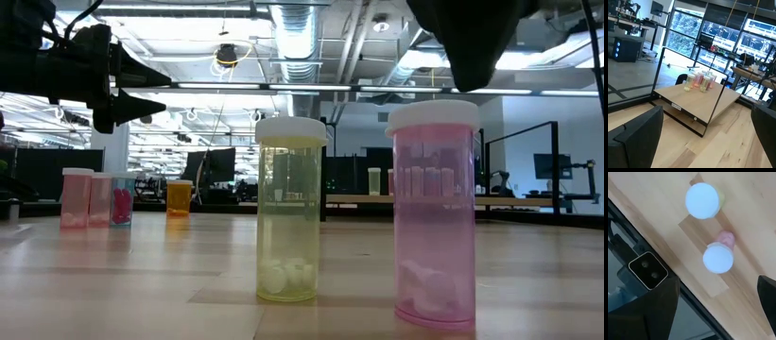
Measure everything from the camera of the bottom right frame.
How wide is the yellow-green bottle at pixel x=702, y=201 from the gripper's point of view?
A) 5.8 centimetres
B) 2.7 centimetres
B) 2.7 centimetres
